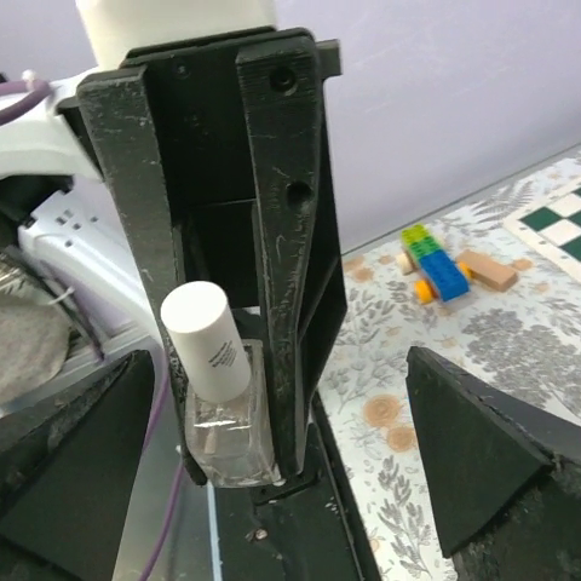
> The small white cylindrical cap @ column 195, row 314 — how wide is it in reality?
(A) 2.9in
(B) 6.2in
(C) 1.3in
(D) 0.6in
(D)
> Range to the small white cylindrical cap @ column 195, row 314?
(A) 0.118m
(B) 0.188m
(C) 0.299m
(A)
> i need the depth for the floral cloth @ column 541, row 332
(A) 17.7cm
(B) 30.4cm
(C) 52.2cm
(C)
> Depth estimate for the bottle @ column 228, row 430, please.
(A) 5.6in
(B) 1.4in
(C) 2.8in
(A)
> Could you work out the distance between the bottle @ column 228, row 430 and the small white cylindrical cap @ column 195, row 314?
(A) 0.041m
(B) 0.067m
(A)
